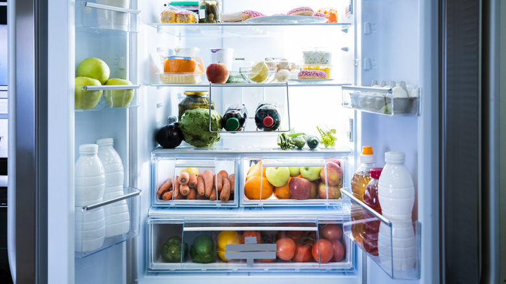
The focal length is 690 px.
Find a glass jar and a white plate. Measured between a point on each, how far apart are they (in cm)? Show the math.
Glass jar: pixel (194, 101), depth ~ 222.9 cm
White plate: pixel (287, 19), depth ~ 206.6 cm
Difference in the image plane ~ 37.5 cm
Depth difference = 222.9 - 206.6 = 16.3 cm
Total distance = sqrt(difference in the image plane**2 + depth difference**2) = sqrt(37.5**2 + 16.3**2) = 40.9 cm
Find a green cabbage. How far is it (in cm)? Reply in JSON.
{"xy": [200, 127], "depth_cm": 212.3}
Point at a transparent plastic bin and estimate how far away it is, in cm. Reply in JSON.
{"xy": [250, 245], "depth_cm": 205.5}
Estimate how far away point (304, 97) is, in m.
2.363
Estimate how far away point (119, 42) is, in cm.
190.6
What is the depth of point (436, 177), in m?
1.534
